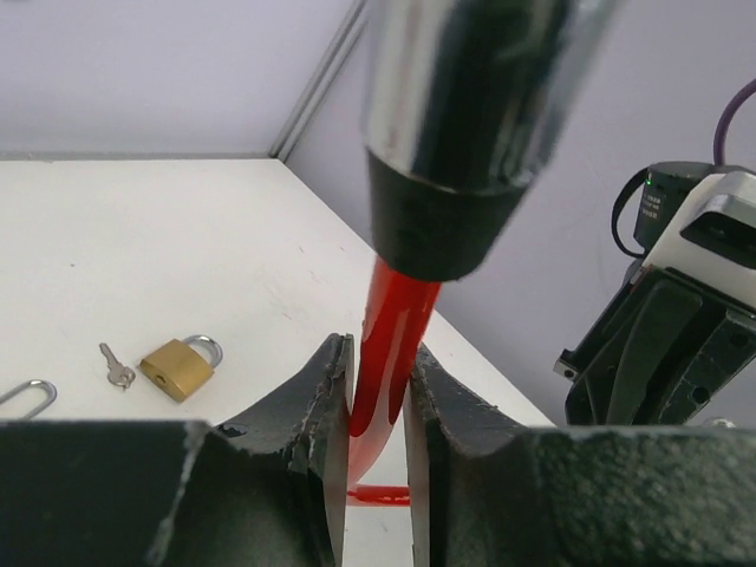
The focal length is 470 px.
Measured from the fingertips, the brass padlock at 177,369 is 30 cm away.
